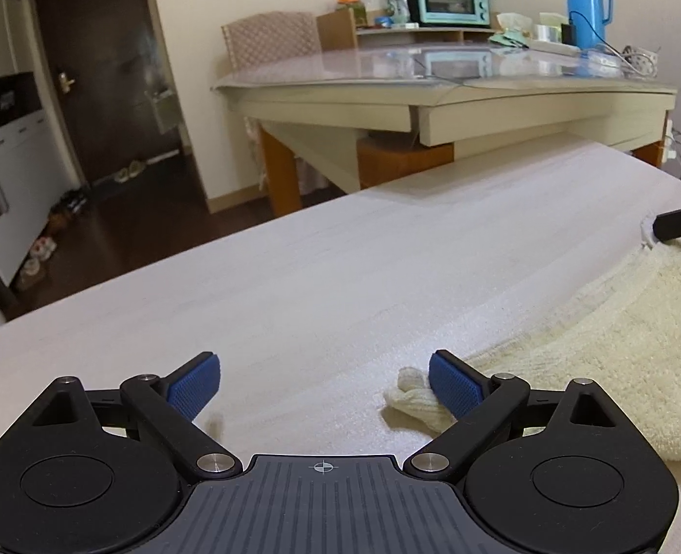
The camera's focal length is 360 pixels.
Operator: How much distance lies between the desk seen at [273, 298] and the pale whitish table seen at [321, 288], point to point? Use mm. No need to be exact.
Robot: The distance is about 31 mm.
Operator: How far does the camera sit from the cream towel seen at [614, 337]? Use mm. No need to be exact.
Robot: Around 139 mm.
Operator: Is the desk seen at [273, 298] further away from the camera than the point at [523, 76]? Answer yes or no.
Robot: no
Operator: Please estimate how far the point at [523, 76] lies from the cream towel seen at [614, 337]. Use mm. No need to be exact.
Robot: ~347 mm
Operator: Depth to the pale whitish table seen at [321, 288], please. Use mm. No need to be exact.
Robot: Roughly 225 mm from the viewpoint.
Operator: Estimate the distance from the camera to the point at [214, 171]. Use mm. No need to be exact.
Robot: Around 1668 mm.
